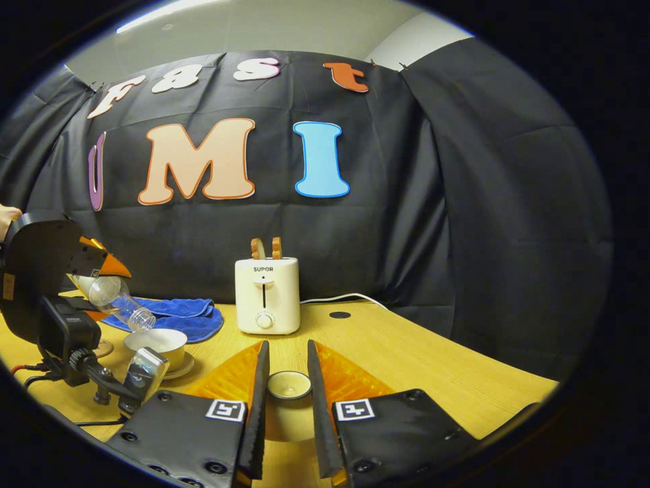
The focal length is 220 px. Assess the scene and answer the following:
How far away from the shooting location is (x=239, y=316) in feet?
1.301

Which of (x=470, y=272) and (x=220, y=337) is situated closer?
(x=220, y=337)

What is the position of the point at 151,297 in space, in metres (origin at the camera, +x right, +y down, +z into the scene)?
(-0.593, 0.211, 0.548)

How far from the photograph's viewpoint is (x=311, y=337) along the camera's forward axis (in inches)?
15.77

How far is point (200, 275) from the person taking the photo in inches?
23.18

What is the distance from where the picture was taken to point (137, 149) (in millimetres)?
471

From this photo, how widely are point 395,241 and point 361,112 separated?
579mm

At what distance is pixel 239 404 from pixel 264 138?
739 millimetres

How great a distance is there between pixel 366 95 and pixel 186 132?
0.745m

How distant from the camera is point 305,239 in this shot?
2.119 feet

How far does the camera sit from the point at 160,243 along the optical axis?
1.768 feet

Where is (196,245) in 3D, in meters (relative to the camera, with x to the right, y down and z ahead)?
(-0.390, 0.004, 0.572)

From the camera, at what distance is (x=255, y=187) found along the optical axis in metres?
0.609

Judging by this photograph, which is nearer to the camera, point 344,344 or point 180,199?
point 344,344

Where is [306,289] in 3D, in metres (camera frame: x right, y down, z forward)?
(-0.056, 0.162, 0.658)

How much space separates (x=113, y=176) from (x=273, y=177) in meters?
0.607

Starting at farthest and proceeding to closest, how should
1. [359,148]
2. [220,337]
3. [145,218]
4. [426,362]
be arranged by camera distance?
1. [359,148]
2. [145,218]
3. [220,337]
4. [426,362]

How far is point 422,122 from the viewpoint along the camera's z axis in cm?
71.7

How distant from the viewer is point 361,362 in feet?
0.940

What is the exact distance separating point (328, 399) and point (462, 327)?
27.59 inches

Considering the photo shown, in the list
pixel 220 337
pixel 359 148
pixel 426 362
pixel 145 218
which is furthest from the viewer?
pixel 359 148

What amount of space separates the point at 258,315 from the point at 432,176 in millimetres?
722

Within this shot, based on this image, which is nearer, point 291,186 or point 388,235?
point 291,186
